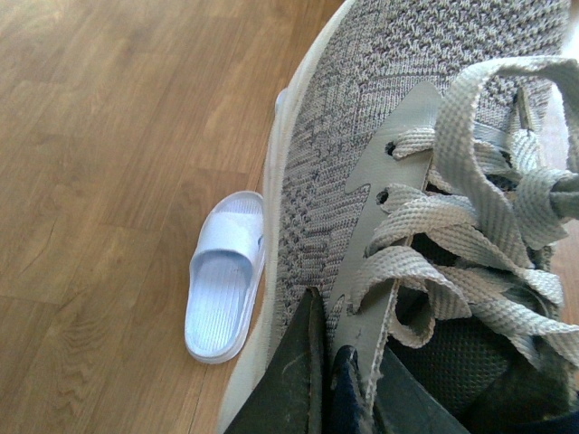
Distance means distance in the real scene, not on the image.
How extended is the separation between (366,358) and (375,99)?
0.247 feet

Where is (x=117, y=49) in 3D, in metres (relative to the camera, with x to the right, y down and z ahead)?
(-0.368, -0.368, 0.765)

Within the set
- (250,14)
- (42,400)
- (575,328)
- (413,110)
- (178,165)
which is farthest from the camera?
(250,14)

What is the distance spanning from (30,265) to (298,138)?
584 millimetres

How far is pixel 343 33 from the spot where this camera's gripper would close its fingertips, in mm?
88

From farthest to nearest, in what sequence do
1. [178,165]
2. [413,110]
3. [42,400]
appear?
[178,165] > [42,400] > [413,110]

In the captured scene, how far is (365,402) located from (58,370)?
0.541 metres

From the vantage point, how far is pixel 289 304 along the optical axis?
10.7cm

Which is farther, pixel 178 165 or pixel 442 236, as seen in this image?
pixel 178 165

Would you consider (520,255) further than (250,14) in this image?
No

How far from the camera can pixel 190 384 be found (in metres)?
0.455

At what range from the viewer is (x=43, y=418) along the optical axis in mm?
445

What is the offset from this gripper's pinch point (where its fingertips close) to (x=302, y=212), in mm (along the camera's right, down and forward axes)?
(-5, -24, 10)

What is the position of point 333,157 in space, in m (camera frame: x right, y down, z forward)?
(0.013, -0.019, 0.110)

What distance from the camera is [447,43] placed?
11.1 centimetres

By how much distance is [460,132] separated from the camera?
76mm

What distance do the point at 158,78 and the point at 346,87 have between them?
70.1 cm

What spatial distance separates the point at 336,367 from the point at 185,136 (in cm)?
62.4

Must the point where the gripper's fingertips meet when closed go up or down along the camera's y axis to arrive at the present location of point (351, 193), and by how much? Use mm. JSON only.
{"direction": "up", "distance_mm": 29}

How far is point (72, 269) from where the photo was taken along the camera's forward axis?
53.2 cm

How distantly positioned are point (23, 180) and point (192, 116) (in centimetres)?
30.7

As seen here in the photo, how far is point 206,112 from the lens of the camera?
2.162 ft

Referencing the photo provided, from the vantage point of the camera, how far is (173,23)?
0.798 metres

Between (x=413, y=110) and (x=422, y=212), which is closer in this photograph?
(x=422, y=212)

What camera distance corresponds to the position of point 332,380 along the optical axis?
68 millimetres

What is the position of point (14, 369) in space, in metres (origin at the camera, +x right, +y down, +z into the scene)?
(-0.362, 0.196, 0.473)

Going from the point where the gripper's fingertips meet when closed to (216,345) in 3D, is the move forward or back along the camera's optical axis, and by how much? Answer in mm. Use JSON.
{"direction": "forward", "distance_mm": 355}
